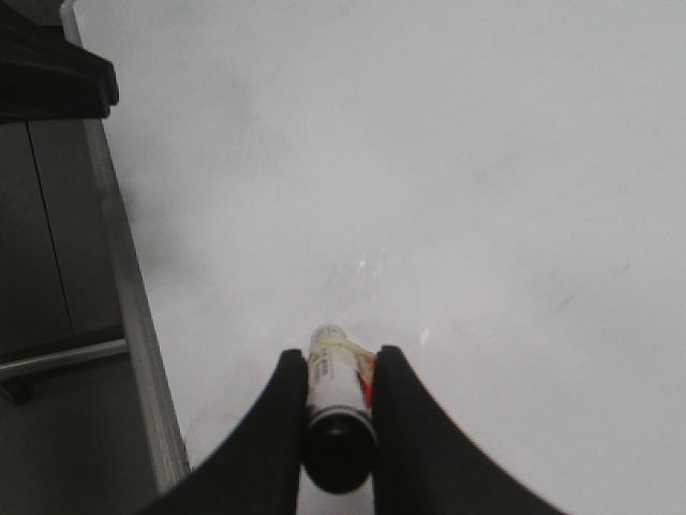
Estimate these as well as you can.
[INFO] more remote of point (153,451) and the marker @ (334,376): point (153,451)
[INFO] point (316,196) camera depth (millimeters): 307
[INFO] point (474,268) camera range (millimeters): 237
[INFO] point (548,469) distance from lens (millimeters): 191
